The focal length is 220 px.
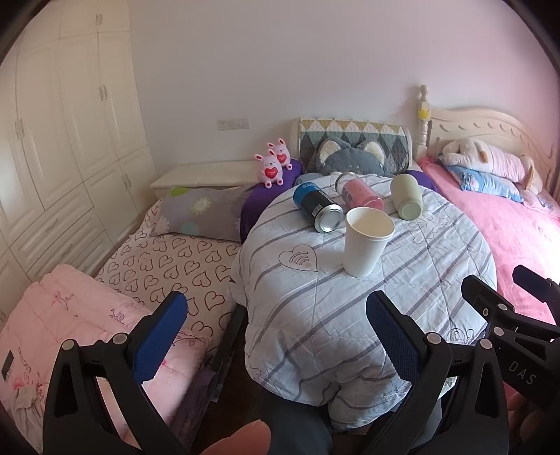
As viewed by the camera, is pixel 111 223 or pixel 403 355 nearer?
pixel 403 355

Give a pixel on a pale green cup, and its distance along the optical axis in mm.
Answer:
(406, 196), 416 mm

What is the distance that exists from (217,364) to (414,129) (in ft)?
5.672

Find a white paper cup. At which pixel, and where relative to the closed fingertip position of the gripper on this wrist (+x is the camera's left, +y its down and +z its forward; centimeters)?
(366, 242), offset (-12.3, -1.9, 14.2)

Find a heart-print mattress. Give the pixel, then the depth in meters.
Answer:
[168,259], 1.067 meters

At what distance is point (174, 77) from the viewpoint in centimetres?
130.9

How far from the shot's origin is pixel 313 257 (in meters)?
0.372

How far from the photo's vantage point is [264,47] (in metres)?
1.066

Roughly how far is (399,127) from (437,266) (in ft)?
3.865

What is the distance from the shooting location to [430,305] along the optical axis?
254mm

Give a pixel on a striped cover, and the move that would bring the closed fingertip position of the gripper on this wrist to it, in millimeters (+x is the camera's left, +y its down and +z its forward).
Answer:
(438, 266), offset (-301, 32, 181)

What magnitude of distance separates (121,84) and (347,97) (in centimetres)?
188.8

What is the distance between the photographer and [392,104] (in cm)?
108.0

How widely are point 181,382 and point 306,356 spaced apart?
16.36 inches

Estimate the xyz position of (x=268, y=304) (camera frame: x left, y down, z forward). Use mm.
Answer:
(10, 118, 329)

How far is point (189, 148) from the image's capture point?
66.89 inches

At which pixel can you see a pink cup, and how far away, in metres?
[361,191], 0.433 metres

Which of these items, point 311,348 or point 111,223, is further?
point 111,223

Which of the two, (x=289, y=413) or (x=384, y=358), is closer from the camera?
(x=384, y=358)

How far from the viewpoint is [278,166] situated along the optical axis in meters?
0.957

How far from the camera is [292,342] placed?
11.57 inches

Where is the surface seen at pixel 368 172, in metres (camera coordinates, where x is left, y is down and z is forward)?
(-0.492, -0.306, 1.044)
